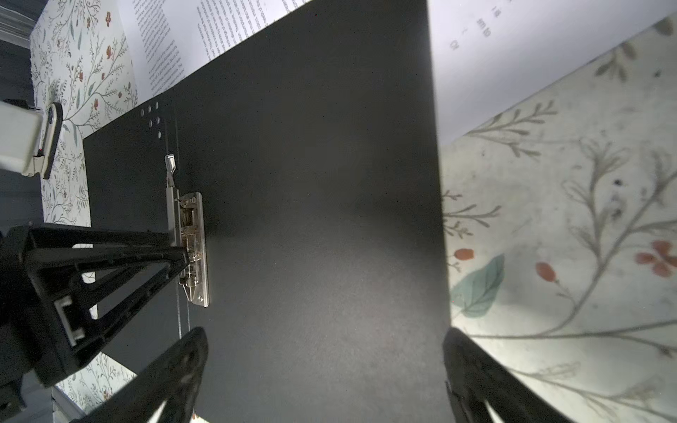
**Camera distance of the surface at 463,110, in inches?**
4.5 in

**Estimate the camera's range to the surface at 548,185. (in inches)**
4.0 in

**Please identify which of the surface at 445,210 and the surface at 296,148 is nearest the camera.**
The surface at 445,210

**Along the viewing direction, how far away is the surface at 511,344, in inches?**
4.3 in

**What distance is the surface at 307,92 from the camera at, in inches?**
6.3 in

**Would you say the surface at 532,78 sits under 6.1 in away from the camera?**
Yes

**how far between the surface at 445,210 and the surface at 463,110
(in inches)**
1.8 in

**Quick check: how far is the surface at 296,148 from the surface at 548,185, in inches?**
5.4 in

